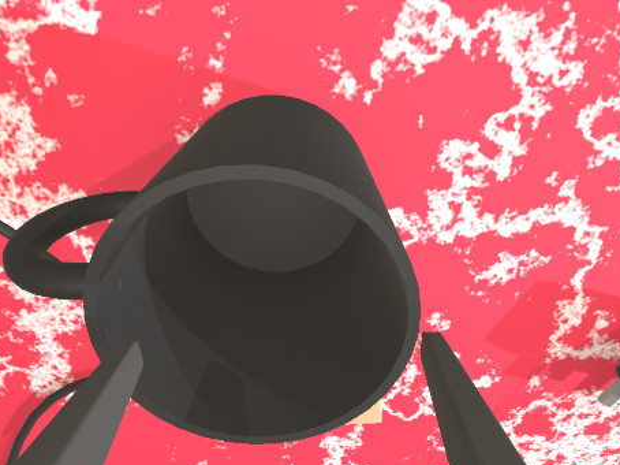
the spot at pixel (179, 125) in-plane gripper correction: Left by 45 mm, up by 28 mm.
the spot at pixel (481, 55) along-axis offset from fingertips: 104 mm.
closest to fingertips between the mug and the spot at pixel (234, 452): The mug.
